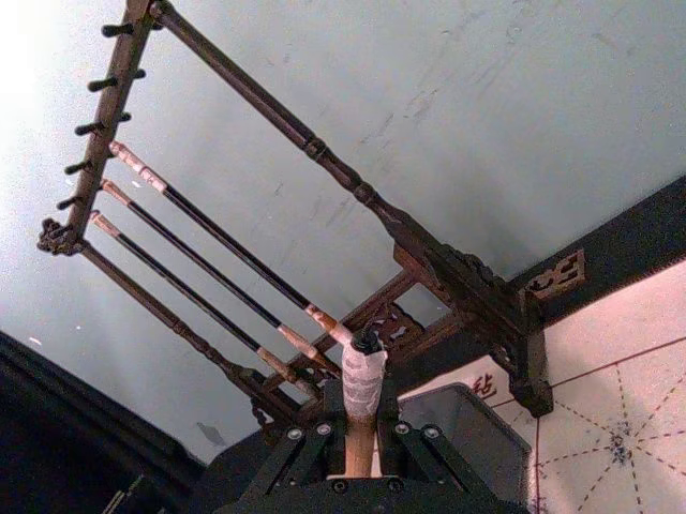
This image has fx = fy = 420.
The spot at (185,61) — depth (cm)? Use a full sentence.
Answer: The spot at (185,61) lies at roughly 38.4 cm from the camera.
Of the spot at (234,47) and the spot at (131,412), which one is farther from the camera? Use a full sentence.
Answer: Depth comparison of the spot at (131,412) and the spot at (234,47): the farther is the spot at (131,412).
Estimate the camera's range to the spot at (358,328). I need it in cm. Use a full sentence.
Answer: The spot at (358,328) is at a depth of 32.9 cm.
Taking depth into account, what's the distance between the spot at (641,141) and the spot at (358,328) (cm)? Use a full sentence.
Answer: A straight line from the spot at (641,141) to the spot at (358,328) would be 24.2 cm long.
